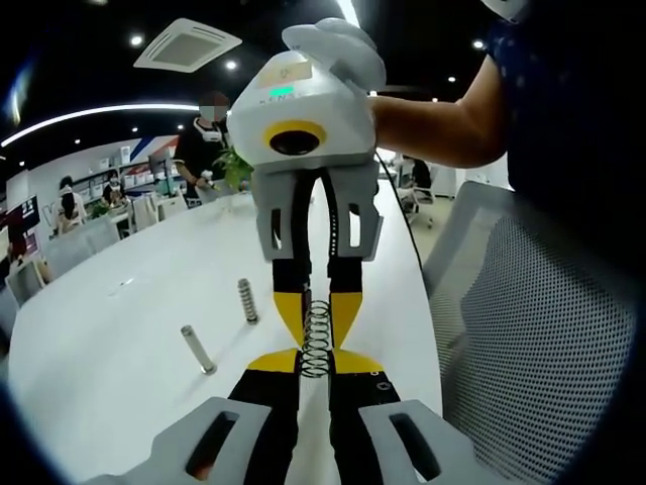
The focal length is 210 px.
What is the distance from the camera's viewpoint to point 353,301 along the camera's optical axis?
0.442ft

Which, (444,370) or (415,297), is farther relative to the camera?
(415,297)

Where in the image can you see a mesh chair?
(535,355)

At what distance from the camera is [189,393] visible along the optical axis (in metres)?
0.140

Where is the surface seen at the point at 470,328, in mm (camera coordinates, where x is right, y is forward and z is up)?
(167, 180, -86)

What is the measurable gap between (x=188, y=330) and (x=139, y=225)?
280.8 centimetres

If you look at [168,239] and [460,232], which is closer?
[460,232]

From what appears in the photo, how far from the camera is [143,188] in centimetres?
319.5

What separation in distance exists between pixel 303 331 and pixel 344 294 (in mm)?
40

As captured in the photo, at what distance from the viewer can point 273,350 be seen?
0.661 feet

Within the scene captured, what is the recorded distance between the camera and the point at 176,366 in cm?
16.8

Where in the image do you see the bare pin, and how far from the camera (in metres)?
(199, 349), 0.157 metres

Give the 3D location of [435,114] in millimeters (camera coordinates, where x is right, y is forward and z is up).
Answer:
(140, 191, 164)

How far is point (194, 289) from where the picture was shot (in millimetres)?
315

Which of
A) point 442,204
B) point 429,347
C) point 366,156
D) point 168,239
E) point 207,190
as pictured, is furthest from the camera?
point 442,204

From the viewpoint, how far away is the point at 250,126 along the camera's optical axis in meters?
0.077

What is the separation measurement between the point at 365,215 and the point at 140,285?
0.459 metres

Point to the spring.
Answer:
[316,340]

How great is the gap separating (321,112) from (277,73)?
30mm

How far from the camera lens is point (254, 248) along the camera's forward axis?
1.532 feet
